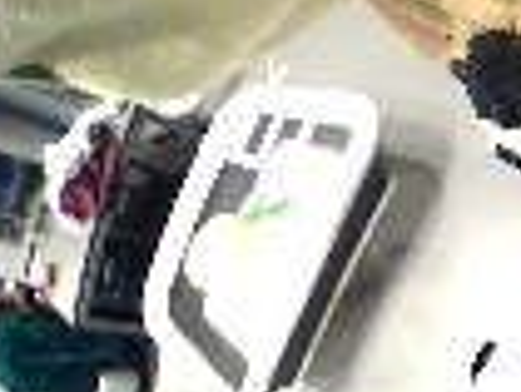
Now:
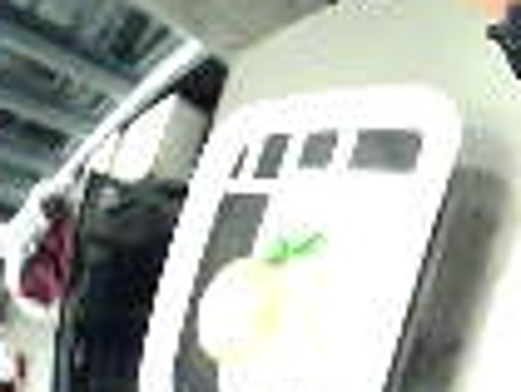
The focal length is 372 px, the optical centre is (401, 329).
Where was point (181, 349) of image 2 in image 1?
[175, 282]
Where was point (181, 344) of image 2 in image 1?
[175, 278]
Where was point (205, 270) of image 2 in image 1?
[202, 220]
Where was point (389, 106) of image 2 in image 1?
[338, 108]
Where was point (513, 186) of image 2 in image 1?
[446, 181]
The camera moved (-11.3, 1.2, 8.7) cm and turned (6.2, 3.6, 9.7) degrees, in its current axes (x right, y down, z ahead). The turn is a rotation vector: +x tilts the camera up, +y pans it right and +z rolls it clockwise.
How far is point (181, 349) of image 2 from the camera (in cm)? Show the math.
Same point in image 1: (175, 282)
Lens distortion: too large to triangulate
Estimated depth: about 42.7 cm
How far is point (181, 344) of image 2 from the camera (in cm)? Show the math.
Same point in image 1: (175, 278)
Lens distortion: too large to triangulate
Estimated depth: about 42.6 cm
